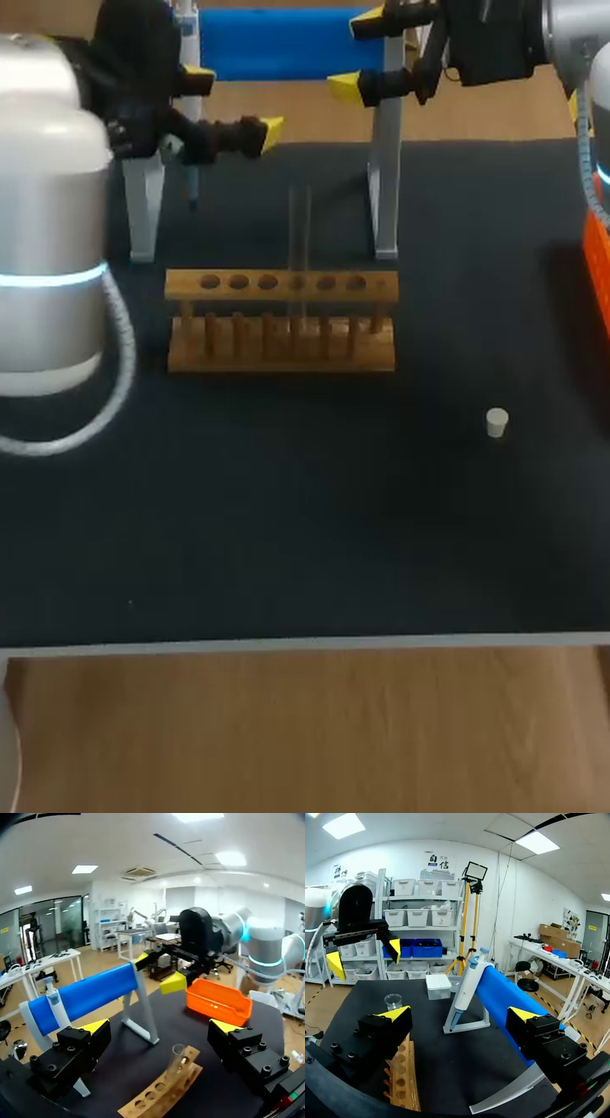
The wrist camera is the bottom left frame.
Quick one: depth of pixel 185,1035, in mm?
422 mm
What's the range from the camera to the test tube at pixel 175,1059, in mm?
174 mm
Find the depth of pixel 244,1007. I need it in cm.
48.9 cm
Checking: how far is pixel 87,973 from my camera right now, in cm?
273.6 cm
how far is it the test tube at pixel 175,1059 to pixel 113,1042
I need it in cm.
30.0 cm
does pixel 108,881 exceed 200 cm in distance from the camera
yes
